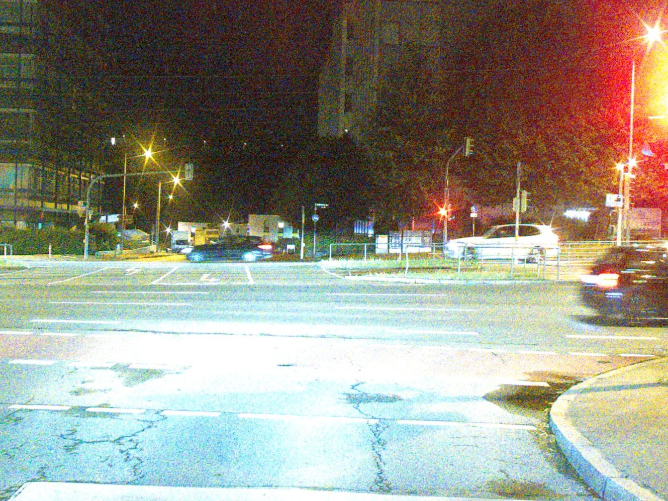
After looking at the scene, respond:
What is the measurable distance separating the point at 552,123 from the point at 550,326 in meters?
39.7

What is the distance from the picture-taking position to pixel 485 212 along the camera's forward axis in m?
63.0

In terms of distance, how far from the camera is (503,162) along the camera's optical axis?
178 feet

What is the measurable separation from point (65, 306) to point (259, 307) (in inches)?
156

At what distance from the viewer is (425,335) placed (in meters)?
12.9

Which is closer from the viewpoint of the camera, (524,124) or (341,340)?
(341,340)

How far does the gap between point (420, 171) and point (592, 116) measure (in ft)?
37.5

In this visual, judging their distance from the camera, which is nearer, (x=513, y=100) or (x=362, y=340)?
(x=362, y=340)

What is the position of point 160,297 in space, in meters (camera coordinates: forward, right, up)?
(18.86, -4.09, -1.05)

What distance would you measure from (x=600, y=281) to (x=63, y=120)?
2305 inches

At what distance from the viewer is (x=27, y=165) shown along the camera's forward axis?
57.7m

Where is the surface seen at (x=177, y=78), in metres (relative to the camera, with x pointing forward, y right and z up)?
(27.41, -5.40, 5.65)

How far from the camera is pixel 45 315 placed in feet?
47.4

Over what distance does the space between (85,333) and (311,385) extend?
16.6 ft

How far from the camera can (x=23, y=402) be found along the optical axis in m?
7.09

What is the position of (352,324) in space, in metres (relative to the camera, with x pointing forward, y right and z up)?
(14.22, 0.33, -1.24)

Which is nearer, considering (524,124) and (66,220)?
(524,124)

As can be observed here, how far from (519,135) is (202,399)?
47535 millimetres

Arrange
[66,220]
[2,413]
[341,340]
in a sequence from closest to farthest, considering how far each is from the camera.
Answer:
1. [2,413]
2. [341,340]
3. [66,220]

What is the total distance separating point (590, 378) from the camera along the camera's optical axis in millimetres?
9390

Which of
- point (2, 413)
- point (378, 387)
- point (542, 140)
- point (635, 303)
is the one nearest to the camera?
point (2, 413)

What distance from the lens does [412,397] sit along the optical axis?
7995 millimetres

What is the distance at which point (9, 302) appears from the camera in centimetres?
1704
